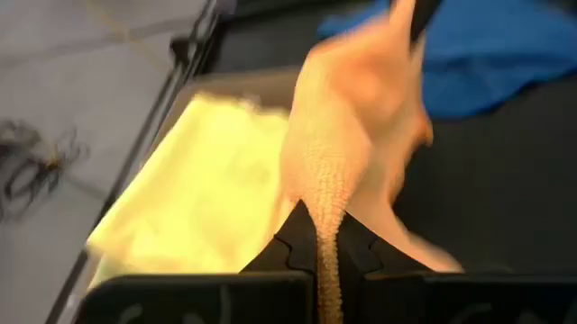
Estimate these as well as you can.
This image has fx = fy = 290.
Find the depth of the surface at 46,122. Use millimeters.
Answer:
Roughly 2351 millimeters from the viewpoint.
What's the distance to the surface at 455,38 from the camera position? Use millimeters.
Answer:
About 358 millimeters from the camera.
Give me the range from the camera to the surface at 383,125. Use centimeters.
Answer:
Depth: 15.3 centimeters.
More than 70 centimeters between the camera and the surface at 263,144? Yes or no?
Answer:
No
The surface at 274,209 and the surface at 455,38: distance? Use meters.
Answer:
roughly 0.310 meters
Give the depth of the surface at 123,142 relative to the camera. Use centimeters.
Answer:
192.7 centimeters, roughly.
